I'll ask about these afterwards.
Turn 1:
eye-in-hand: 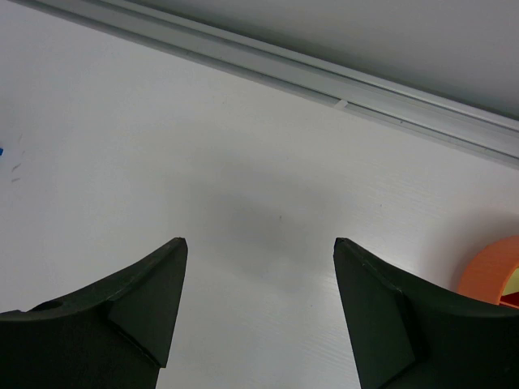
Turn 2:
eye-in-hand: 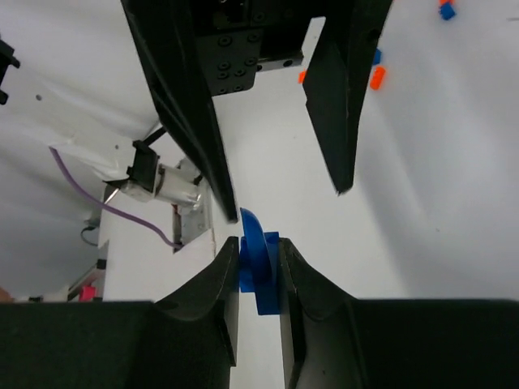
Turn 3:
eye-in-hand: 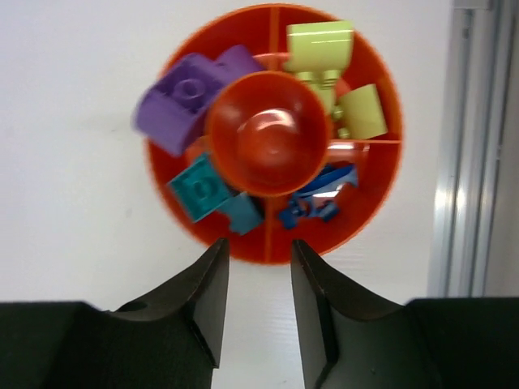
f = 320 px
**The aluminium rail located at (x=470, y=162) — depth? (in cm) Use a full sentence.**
The aluminium rail located at (x=470, y=162) lies at roughly 28.6 centimetres from the camera.

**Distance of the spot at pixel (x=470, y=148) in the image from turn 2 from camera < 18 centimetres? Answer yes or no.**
no

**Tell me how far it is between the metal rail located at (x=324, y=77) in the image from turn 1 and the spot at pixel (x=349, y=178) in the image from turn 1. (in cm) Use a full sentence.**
In the real scene, the metal rail located at (x=324, y=77) in the image from turn 1 and the spot at pixel (x=349, y=178) in the image from turn 1 are separated by 13.6 centimetres, point to point.

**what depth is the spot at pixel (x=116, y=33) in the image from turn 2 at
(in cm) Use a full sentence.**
The distance from the camera to the spot at pixel (x=116, y=33) in the image from turn 2 comes out to 68.1 centimetres.

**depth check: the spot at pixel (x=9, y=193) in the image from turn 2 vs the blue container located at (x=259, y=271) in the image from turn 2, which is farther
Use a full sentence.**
Of the spot at pixel (x=9, y=193) in the image from turn 2 and the blue container located at (x=259, y=271) in the image from turn 2, the one with the larger depth is the spot at pixel (x=9, y=193) in the image from turn 2.

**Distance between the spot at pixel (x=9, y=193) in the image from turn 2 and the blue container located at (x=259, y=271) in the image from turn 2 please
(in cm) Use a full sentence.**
A string stretched from the spot at pixel (x=9, y=193) in the image from turn 2 to the blue container located at (x=259, y=271) in the image from turn 2 would measure 123.3 centimetres.

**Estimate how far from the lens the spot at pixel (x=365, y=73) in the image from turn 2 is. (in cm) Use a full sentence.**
From the lens, the spot at pixel (x=365, y=73) in the image from turn 2 is about 15.3 centimetres away.

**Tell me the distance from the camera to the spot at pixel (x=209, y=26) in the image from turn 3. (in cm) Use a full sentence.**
From the lens, the spot at pixel (x=209, y=26) in the image from turn 3 is about 17.9 centimetres away.

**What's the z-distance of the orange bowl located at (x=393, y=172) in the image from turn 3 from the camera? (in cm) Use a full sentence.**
The camera is separated from the orange bowl located at (x=393, y=172) in the image from turn 3 by 18.3 centimetres.

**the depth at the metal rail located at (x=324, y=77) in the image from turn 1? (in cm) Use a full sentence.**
Along the camera's viewing axis, the metal rail located at (x=324, y=77) in the image from turn 1 is 39.9 centimetres out.

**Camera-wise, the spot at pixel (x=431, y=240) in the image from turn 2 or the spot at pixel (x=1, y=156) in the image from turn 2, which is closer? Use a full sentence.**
Depth-wise, of the spot at pixel (x=431, y=240) in the image from turn 2 and the spot at pixel (x=1, y=156) in the image from turn 2, the nearer is the spot at pixel (x=431, y=240) in the image from turn 2.

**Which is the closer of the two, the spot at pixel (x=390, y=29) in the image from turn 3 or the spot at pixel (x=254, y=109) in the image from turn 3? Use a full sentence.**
Of the spot at pixel (x=254, y=109) in the image from turn 3 and the spot at pixel (x=390, y=29) in the image from turn 3, the one nearer the lens is the spot at pixel (x=254, y=109) in the image from turn 3.

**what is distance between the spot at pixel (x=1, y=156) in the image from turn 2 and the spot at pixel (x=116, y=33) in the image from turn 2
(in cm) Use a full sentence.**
The distance of the spot at pixel (x=1, y=156) in the image from turn 2 from the spot at pixel (x=116, y=33) in the image from turn 2 is about 53.6 centimetres.

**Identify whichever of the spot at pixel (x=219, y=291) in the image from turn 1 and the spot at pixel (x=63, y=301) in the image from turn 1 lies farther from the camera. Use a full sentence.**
Of the spot at pixel (x=219, y=291) in the image from turn 1 and the spot at pixel (x=63, y=301) in the image from turn 1, the one farther from the camera is the spot at pixel (x=219, y=291) in the image from turn 1.

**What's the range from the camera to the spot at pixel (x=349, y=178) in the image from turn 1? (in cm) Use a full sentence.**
Relative to the camera, the spot at pixel (x=349, y=178) in the image from turn 1 sits at a depth of 36.3 centimetres.

